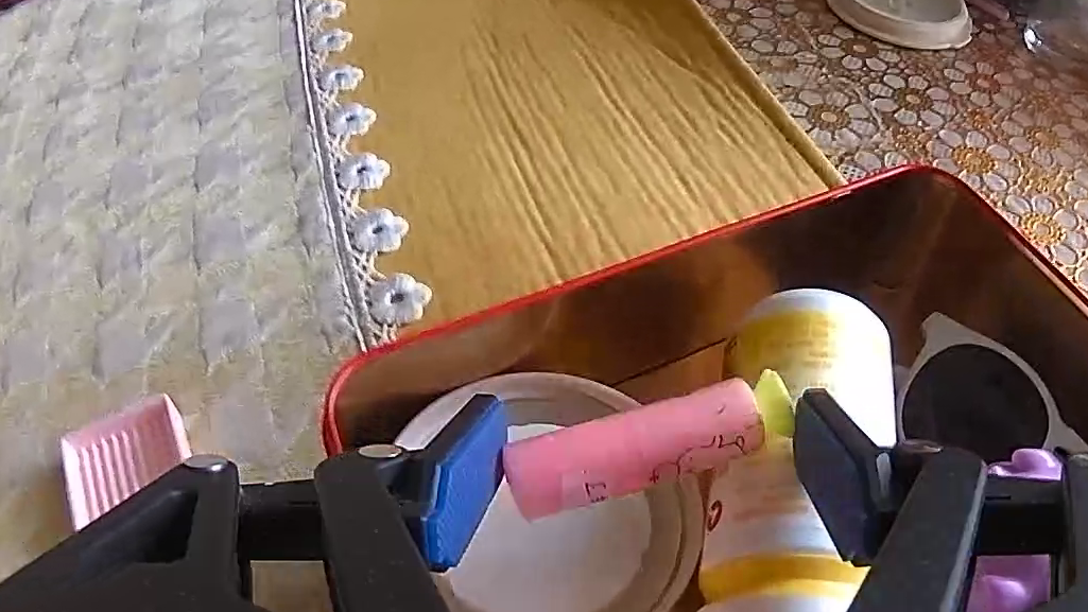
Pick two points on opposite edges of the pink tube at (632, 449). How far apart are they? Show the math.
Physical span: about 1.5 cm
Endpoints: (622, 413), (644, 489)
Apparent span = sqrt((644 - 622)^2 + (489 - 413)^2) = 79 px
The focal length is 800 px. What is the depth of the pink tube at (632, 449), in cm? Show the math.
Distance from the camera = focal length * physical span / apparent span = 800 * 1.5 / 79 = 15.2 cm
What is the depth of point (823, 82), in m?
0.360
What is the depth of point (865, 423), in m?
0.171
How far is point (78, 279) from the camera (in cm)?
24.5
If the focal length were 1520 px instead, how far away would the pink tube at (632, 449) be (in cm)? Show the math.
Distance from the camera = focal length * physical span / apparent span = 1520 * 1.5 / 79 = 28.9 cm
